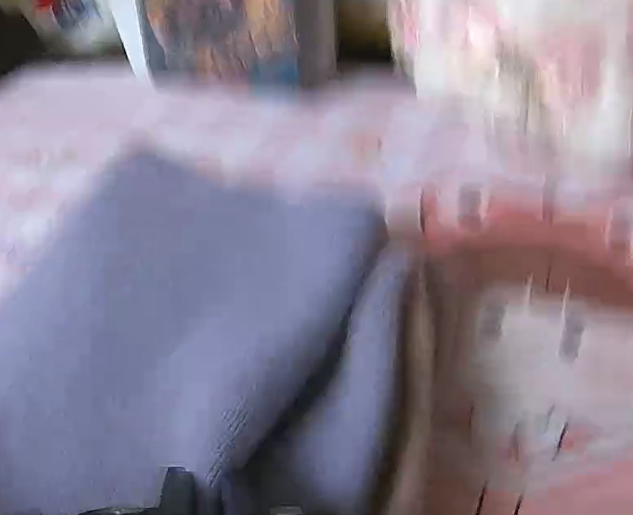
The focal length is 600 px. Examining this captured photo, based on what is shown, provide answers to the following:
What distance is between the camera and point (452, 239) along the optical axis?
0.983ft

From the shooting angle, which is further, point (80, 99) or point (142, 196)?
point (80, 99)

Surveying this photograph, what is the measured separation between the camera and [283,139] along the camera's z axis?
15.44 inches

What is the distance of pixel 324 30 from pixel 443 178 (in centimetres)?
16.1

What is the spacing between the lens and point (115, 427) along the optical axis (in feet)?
0.549

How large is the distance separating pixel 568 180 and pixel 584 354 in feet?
0.415

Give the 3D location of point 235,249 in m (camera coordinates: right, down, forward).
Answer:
(-0.031, -0.003, 0.237)

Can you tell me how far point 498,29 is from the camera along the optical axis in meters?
0.324

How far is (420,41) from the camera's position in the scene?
1.241ft

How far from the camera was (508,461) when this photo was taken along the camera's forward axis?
0.677 feet

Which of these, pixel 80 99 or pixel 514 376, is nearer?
pixel 514 376

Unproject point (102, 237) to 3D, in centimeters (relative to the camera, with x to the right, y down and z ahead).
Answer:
(-9.1, -1.0, 24.9)

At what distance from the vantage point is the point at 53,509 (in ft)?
0.479

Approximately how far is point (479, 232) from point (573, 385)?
99 mm

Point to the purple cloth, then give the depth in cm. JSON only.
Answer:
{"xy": [157, 302], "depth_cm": 21.8}

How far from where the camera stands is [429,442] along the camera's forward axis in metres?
0.217

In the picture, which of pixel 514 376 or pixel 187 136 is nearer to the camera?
pixel 514 376

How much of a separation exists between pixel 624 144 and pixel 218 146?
0.830 feet
